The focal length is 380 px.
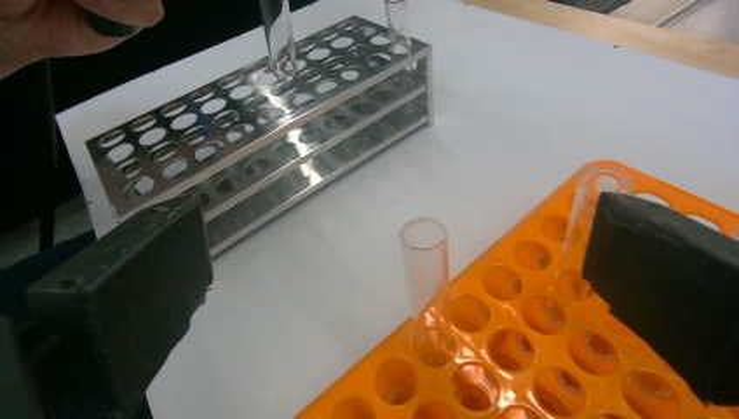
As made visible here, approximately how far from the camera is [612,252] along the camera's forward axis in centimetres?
7.7

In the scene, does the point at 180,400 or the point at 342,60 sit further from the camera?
the point at 342,60

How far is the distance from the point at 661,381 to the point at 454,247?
0.423ft

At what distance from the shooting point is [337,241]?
0.269 metres

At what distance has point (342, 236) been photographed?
0.890ft

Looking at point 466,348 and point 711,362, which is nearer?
point 711,362

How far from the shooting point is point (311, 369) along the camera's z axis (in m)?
0.213

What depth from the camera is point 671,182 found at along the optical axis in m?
0.260

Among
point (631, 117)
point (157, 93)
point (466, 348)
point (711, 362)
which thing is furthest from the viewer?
point (157, 93)

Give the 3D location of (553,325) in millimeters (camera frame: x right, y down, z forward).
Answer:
(81, 50, 164)

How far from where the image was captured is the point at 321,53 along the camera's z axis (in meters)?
0.304

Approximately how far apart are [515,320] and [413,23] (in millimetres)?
423

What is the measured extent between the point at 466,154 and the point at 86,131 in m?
0.405

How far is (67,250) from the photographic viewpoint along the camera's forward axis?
0.361 meters

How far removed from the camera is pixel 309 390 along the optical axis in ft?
0.674

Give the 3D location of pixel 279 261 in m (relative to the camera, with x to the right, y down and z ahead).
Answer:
(-0.062, 0.035, 0.265)

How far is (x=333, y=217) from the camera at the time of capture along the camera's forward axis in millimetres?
284

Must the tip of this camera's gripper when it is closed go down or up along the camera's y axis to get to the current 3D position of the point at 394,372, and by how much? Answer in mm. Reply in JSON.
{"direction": "down", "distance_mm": 61}

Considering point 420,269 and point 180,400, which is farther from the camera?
point 180,400

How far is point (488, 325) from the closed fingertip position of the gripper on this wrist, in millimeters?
80

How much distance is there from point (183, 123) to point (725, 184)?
372 millimetres

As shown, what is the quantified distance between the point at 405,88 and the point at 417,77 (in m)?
0.016

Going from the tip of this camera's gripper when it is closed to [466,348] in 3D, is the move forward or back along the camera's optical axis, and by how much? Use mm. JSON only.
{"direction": "forward", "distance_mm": 48}

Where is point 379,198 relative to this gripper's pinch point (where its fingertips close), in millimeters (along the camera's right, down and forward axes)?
(-1, -18, 178)

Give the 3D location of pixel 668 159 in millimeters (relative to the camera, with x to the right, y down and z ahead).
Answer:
(219, -37, 274)

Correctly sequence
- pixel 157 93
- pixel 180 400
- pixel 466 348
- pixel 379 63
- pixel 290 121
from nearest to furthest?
pixel 466 348
pixel 180 400
pixel 290 121
pixel 379 63
pixel 157 93
